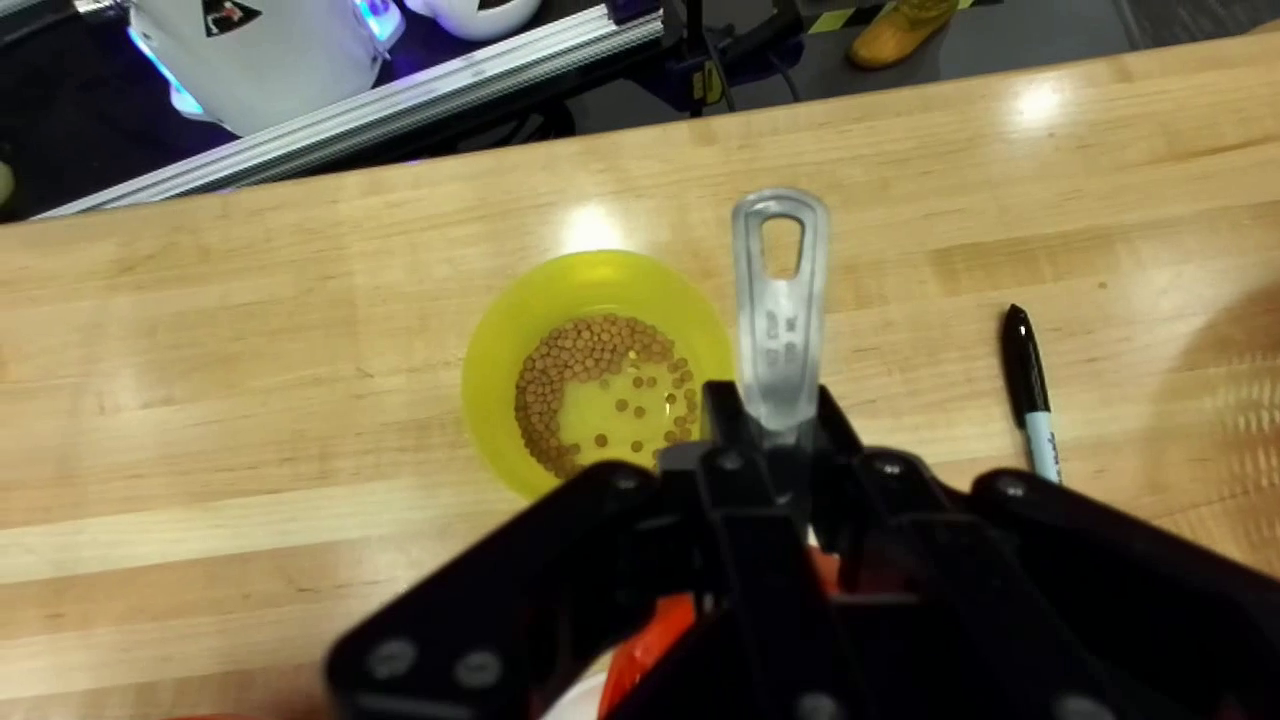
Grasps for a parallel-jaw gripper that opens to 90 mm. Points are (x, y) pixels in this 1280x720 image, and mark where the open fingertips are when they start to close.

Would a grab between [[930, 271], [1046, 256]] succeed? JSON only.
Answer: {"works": false, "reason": "misses"}

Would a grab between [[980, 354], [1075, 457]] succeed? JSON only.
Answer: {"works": false, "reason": "slips"}

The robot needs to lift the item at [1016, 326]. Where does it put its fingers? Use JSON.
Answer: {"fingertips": [[983, 387], [1063, 387]]}

